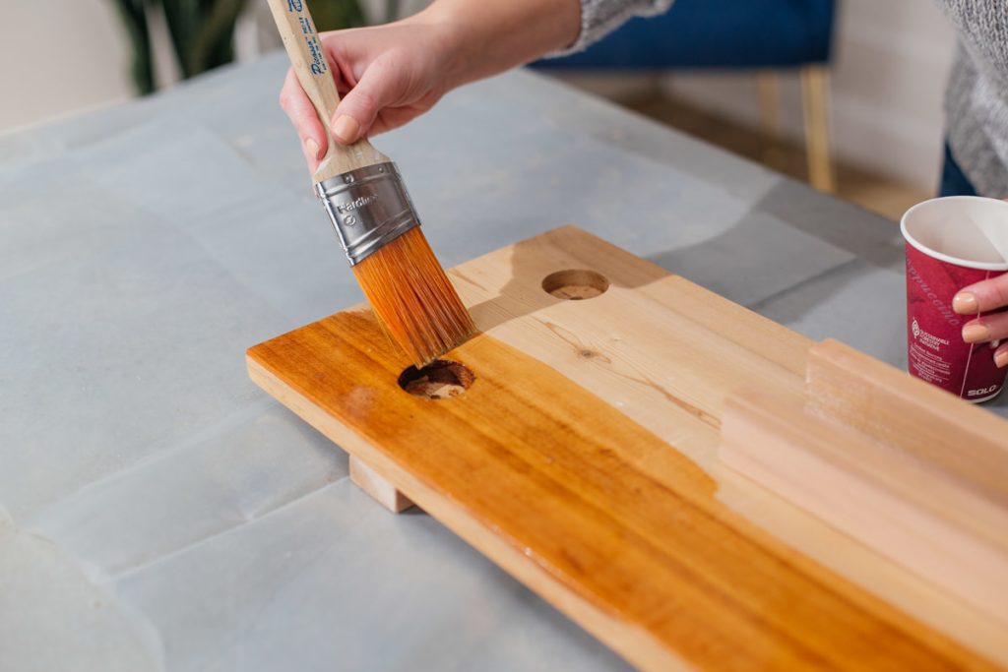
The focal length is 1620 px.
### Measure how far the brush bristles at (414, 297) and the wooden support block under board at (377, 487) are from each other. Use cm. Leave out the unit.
12.0

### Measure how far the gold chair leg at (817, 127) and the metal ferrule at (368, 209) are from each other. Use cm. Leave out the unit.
134.7

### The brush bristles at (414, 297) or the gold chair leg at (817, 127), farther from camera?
gold chair leg

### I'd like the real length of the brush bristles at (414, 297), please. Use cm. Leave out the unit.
7.3

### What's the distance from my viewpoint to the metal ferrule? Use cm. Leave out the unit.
95.1

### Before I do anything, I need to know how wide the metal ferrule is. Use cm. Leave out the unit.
4.9

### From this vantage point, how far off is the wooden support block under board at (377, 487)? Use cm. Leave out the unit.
92.3

